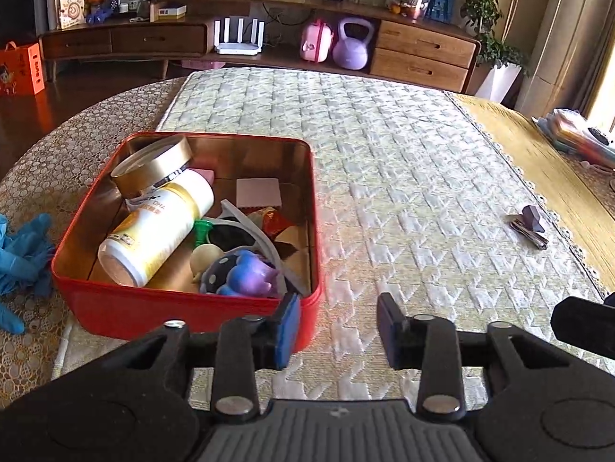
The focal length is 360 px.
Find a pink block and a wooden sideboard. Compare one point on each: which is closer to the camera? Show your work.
Pink block: at (257, 192), depth ≈ 32.5 cm
Wooden sideboard: at (256, 38), depth ≈ 165.1 cm
Depths: 32.5 < 165.1
Answer: pink block
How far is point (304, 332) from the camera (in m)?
0.22
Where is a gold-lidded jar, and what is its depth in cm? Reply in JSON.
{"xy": [152, 170], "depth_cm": 24.8}
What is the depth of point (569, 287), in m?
0.32
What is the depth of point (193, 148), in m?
0.32
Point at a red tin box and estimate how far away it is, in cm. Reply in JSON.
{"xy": [185, 310], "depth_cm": 18.7}
